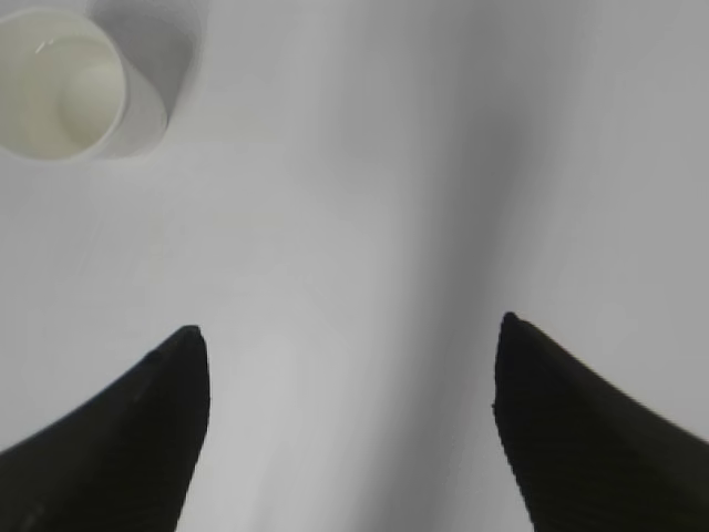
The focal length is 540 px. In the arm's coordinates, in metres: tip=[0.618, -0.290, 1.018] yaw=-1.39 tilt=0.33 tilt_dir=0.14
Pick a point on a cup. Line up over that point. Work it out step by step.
Cup: pixel (78, 102)
Spot straight below the gripper: (339, 251)
Offset right in the image ≈ -0.158 m
Offset up in the image ≈ 0.092 m
Image right, in the arm's axes = (cos(yaw), sin(yaw)) = (cos(-1.39), sin(-1.39)) = (0.180, -0.984)
Image up, in the arm's axes = (-sin(yaw), cos(yaw)) = (0.984, 0.180)
Move = offset right × image right + offset up × image up = -0.158 × (0.180, -0.984) + 0.092 × (0.984, 0.180) = (0.062, 0.172) m
New position = tip + move = (0.618, -0.290) + (0.062, 0.172) = (0.680, -0.118) m
Distance to move = √(0.062² + 0.172²) = 0.183 m
Lined up already (within 0.02 m)? 0.183 ≥ 0.02, so no
